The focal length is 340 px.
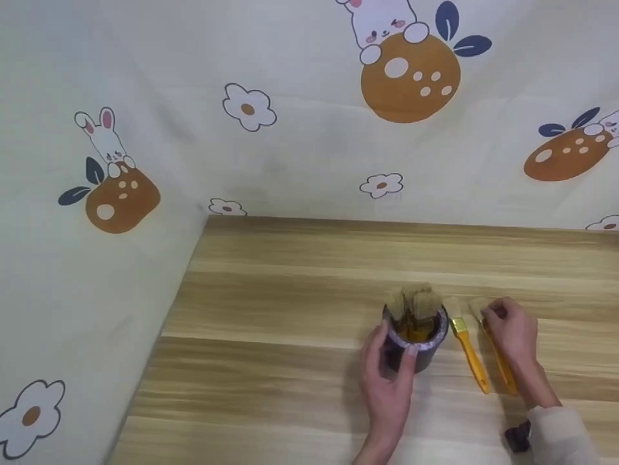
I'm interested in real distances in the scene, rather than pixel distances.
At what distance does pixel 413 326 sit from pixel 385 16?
1.386 feet

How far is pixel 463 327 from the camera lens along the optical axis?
2.025 feet

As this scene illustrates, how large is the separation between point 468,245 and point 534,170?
8.37 inches

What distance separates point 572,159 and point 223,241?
2.388 feet

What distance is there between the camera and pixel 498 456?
1.631 feet

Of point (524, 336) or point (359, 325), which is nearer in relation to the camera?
point (524, 336)

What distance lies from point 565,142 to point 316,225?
1.692ft

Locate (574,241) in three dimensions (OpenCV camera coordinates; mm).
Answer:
(591, 20, 693)

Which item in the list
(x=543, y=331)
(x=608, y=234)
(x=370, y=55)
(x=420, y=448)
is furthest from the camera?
(x=608, y=234)

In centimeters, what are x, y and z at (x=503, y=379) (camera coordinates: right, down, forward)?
(33.8, 25.5, 55.5)

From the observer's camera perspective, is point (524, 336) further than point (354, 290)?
No

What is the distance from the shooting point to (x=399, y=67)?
42.6cm

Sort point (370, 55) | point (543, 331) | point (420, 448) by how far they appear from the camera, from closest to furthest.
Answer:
1. point (370, 55)
2. point (420, 448)
3. point (543, 331)

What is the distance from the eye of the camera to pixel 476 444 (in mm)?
507

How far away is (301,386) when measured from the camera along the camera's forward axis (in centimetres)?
60.4

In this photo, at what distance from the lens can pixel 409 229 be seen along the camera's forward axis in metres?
0.765

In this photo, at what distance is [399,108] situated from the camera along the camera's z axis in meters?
0.476

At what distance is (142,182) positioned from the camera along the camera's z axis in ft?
1.949

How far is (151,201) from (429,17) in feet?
1.721

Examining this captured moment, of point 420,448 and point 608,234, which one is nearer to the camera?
point 420,448

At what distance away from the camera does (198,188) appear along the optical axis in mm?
762

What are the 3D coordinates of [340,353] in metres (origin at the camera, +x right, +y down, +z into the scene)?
(0.059, 0.226, 0.628)

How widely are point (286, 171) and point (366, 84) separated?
0.267 m
